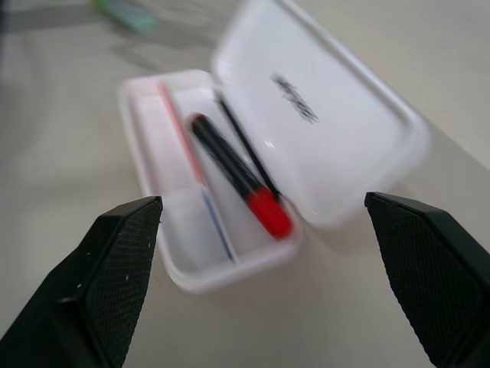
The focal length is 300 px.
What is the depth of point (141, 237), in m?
0.082
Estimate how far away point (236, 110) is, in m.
0.254
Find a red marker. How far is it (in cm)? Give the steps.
Pixel: (257, 195)
Edge pixels: (231, 183), (249, 170)
Size in the image = √((249 - 231)² + (183 - 170)²) = 22 px
Actual size ≈ 1.6 cm
Distance = focal length · actual size / size in the image = 300 · 1.6 / 22 = 21.8 cm
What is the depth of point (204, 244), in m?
0.194
